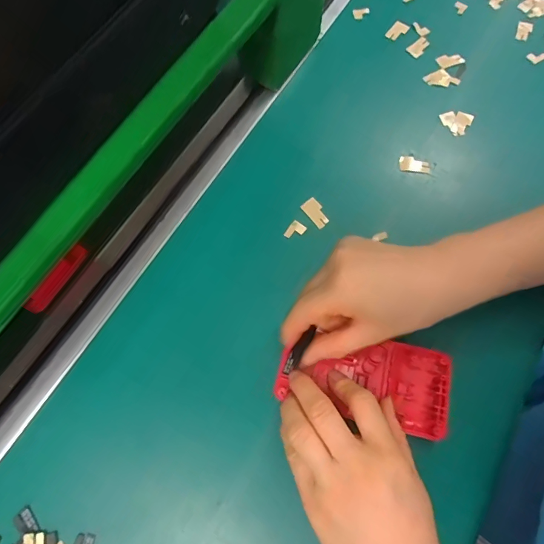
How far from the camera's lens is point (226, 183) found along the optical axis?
2.512 feet

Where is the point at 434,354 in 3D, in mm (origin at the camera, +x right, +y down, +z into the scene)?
(122, 62, 299)

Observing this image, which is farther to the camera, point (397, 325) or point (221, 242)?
point (221, 242)

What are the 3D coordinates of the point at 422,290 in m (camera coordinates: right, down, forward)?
(0.094, 0.012, 0.249)

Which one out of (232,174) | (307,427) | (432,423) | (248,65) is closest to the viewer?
(307,427)

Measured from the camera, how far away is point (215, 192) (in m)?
0.77

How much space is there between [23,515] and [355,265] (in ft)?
0.89

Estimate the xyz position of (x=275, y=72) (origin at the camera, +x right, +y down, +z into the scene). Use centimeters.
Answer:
(0.3, -18.5, 37.0)

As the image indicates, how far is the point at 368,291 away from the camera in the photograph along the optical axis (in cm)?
25.2

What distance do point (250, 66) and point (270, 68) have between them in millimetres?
19

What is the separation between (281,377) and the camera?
0.29 m

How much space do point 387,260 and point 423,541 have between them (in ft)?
0.54

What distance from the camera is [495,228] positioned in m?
0.28

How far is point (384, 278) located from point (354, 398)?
0.262 ft

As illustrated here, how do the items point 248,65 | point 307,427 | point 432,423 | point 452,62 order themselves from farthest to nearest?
1. point 452,62
2. point 248,65
3. point 432,423
4. point 307,427

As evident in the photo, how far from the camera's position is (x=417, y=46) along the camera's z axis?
41.2 centimetres

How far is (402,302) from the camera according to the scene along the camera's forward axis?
252 mm

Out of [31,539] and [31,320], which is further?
[31,320]

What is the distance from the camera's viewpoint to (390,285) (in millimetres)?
251

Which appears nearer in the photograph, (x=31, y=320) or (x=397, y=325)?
(x=397, y=325)

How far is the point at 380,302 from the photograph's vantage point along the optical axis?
253 millimetres

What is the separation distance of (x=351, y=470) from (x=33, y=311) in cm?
25.1
